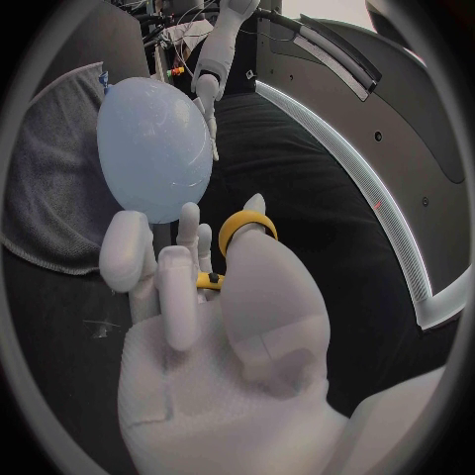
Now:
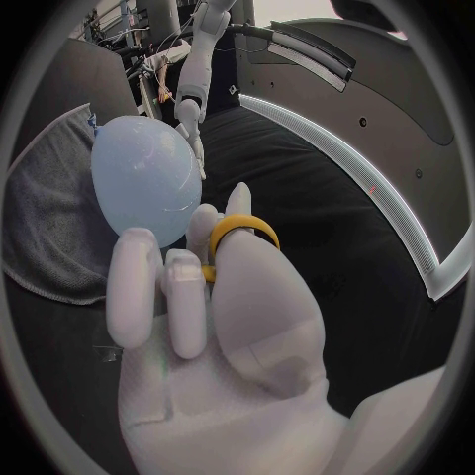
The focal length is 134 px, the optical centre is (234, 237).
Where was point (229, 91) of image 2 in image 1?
[245, 75]
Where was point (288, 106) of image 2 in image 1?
[305, 102]
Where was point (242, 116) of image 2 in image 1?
[257, 103]
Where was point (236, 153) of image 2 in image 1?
[246, 139]
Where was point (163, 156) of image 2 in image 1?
[176, 126]
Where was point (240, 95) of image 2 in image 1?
[257, 81]
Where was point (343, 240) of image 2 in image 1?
[343, 248]
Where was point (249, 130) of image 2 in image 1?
[262, 118]
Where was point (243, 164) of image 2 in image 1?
[252, 152]
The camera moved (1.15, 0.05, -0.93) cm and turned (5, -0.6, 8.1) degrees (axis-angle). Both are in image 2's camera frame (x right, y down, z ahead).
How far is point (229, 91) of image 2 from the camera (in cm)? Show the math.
Match in image 1: (245, 75)
Lens distortion: too large to triangulate
Depth ≈ 221.9 cm
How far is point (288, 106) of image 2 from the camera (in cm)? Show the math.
Match in image 1: (305, 102)
Lens distortion: too large to triangulate
Depth ≈ 148.4 cm
